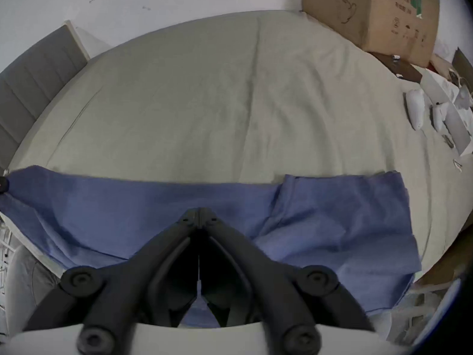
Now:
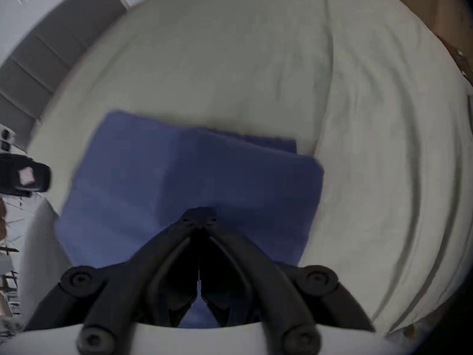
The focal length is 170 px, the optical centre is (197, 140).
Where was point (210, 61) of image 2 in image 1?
[157, 124]
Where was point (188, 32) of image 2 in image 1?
[140, 97]
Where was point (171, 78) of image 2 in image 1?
[128, 139]
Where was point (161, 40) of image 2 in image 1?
[119, 103]
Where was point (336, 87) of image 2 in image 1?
[250, 134]
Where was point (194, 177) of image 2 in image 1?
[149, 213]
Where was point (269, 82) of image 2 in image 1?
[199, 139]
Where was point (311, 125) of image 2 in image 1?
[229, 167]
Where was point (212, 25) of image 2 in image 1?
[160, 90]
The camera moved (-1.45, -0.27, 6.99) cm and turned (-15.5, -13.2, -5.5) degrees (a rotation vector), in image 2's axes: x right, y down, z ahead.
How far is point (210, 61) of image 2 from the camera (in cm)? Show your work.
Same point in image 1: (157, 124)
Lens distortion: too large to triangulate
Depth by eye ≈ 22.3 cm
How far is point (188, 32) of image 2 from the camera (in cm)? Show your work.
Same point in image 1: (140, 97)
Lens distortion: too large to triangulate
Depth by eye ≈ 29.4 cm
